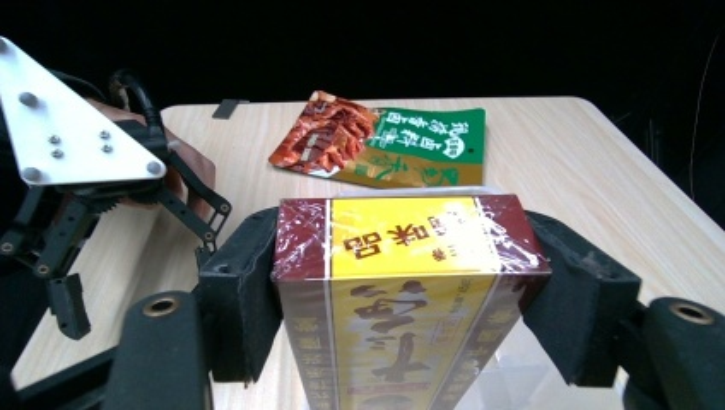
Q1. Can you tell how far the spot at pixel (200, 164) is from the camera?
A1. The camera is 280 mm from the spot at pixel (200, 164).

Q2. Can you tell how far the spot at pixel (19, 328) is from the camera?
A2. The camera is 344 mm from the spot at pixel (19, 328).

Q3. Can you tell how far the spot at pixel (62, 243) is from the camera?
A3. The camera is 222 mm from the spot at pixel (62, 243).

Q4. Can you tell how far the spot at pixel (70, 281) is from the camera?
A4. The camera is 226 mm from the spot at pixel (70, 281).

Q5. Can you tell how far the spot at pixel (652, 236) is from the camera?
A5. The camera is 351 mm from the spot at pixel (652, 236).

